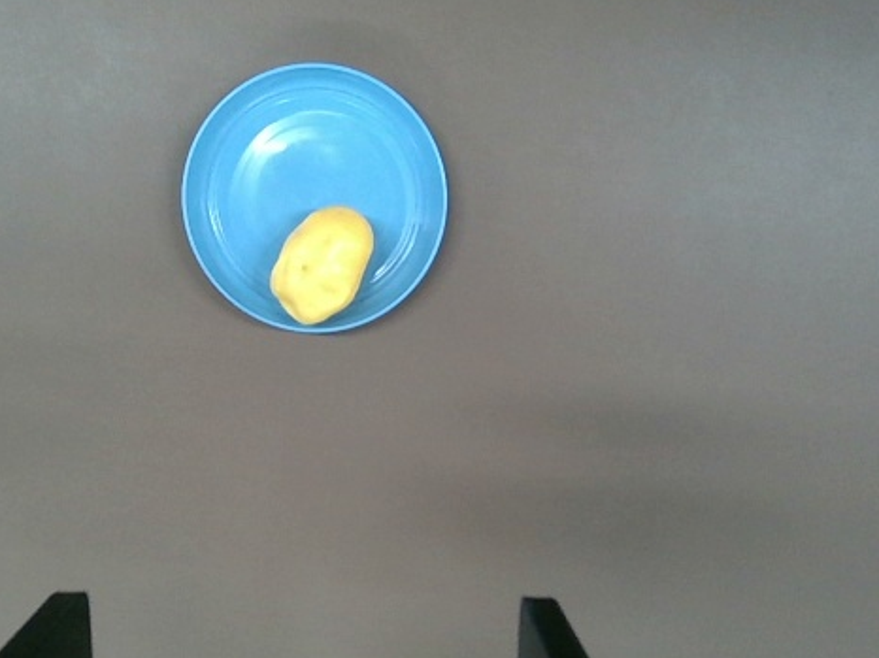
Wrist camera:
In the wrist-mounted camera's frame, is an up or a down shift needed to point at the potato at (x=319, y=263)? Head up to aim at the potato at (x=319, y=263).
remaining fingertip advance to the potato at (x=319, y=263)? 37.7 cm more.
